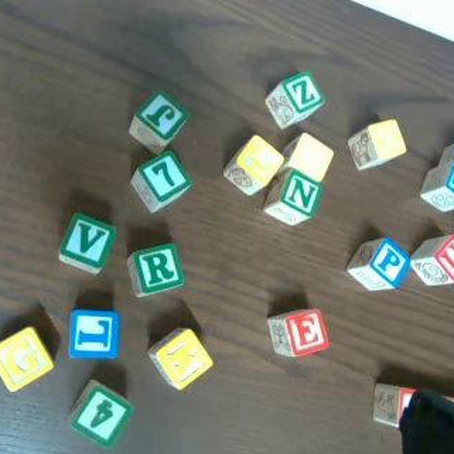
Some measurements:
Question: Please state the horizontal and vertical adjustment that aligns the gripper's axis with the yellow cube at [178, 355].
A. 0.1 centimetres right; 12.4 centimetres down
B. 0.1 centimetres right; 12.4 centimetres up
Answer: A.

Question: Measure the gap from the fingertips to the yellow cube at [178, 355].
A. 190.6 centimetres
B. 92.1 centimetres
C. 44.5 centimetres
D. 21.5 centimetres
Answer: D.

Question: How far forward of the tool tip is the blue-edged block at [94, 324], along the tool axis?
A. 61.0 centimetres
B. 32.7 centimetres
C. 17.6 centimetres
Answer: C.

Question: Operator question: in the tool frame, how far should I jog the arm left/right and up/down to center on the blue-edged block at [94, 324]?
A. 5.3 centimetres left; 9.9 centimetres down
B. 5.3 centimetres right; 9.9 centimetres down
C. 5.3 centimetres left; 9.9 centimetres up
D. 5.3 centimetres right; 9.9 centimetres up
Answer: A.

